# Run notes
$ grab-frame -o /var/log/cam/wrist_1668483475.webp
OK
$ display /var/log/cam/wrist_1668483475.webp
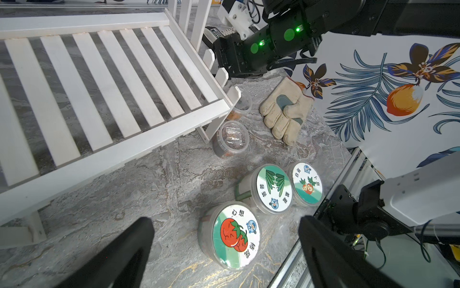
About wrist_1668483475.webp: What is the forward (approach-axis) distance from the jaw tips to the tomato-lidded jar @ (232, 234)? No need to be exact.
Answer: 3 in.
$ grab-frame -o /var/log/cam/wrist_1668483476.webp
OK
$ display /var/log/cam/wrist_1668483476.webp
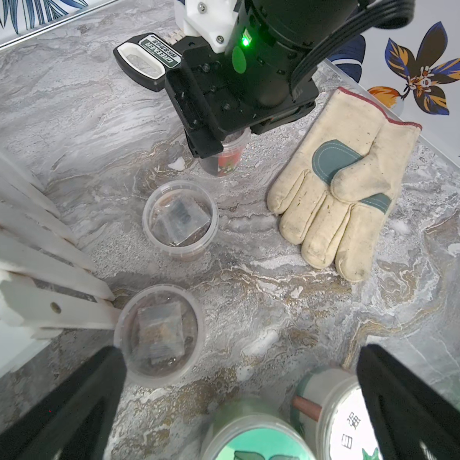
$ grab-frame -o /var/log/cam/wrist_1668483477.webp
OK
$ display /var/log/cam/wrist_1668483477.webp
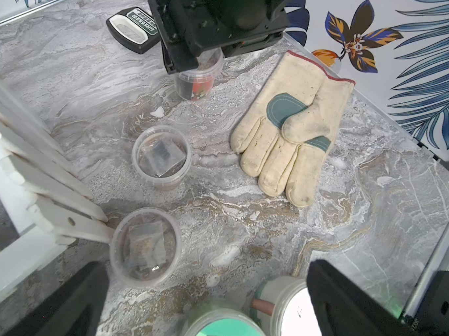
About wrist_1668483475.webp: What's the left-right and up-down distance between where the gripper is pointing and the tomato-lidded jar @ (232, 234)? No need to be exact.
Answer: Right by 0 in / down by 5 in.
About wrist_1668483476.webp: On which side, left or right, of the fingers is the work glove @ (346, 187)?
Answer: Right.
